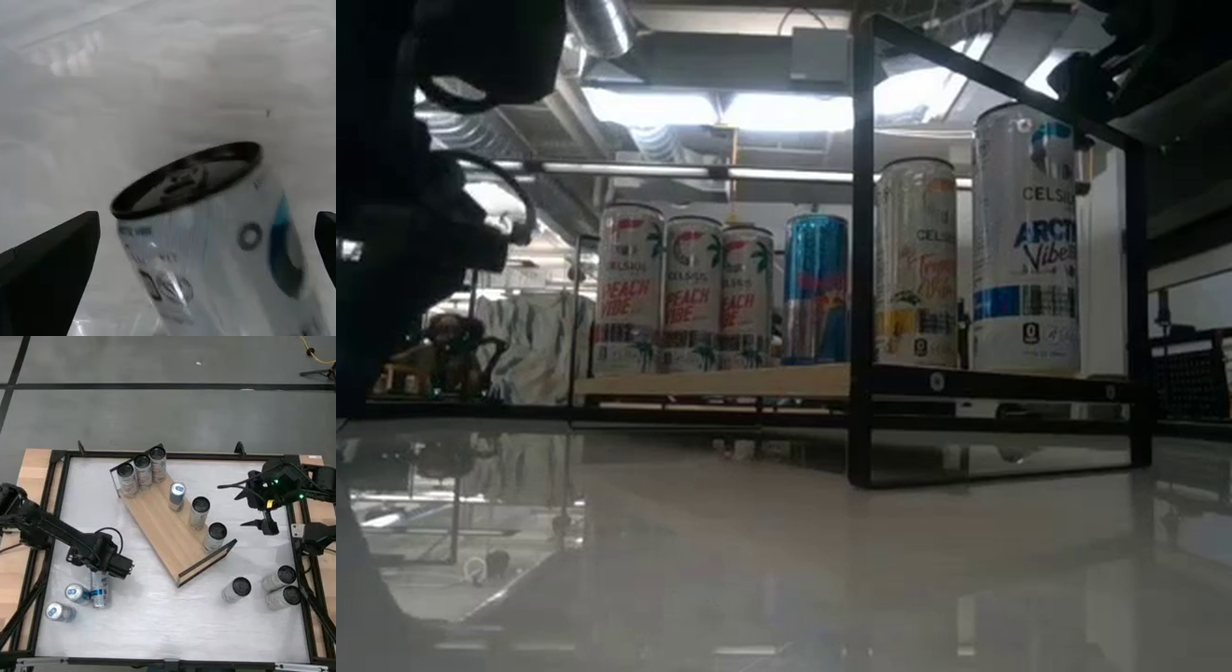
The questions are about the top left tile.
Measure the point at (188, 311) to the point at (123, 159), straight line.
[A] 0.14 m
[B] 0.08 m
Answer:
B
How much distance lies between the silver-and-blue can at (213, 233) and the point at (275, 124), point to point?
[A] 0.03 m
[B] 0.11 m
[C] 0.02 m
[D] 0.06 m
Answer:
D
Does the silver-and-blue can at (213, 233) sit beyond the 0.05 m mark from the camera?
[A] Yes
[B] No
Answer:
A
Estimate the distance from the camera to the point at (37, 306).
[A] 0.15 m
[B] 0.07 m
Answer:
B
